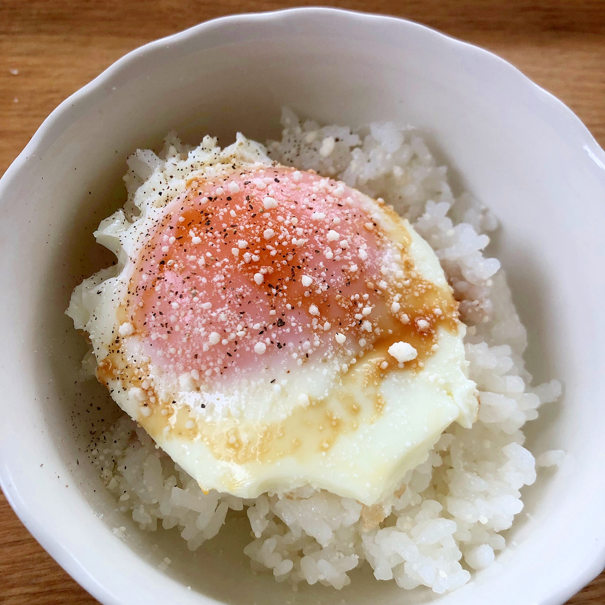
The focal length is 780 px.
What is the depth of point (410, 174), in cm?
20.8
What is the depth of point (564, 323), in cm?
19.4
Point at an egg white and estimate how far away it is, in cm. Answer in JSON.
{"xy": [278, 398], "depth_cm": 16.4}
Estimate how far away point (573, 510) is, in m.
0.17
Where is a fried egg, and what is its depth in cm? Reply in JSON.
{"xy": [276, 328], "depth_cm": 16.7}
